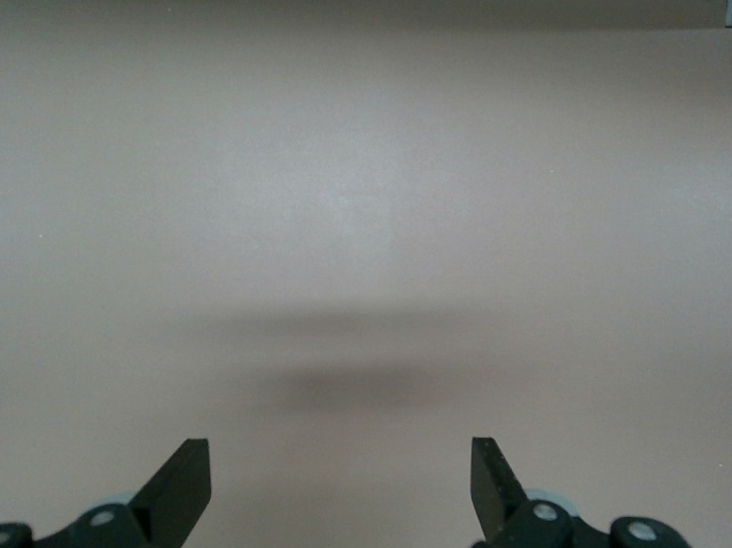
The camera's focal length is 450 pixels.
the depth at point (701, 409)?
21.0 inches.

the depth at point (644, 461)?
21.1 inches.

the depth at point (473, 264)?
19.8 inches.

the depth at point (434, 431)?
20.5 inches.

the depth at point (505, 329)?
20.2 inches.

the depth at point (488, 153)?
19.2 inches.

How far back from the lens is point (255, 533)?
20.5 inches.

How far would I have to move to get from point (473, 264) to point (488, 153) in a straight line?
4.9 inches.

